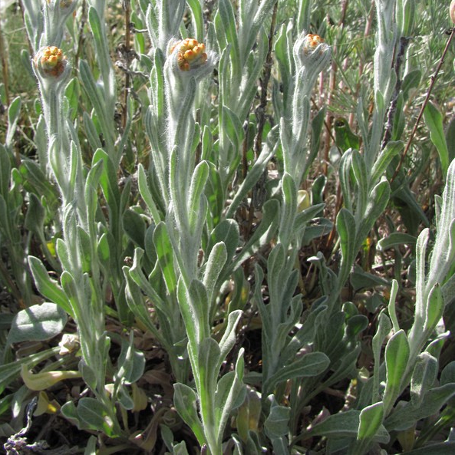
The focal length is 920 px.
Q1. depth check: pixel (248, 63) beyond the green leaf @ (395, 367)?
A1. yes

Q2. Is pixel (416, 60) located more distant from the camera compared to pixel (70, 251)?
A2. yes

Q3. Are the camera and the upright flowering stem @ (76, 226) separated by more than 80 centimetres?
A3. no

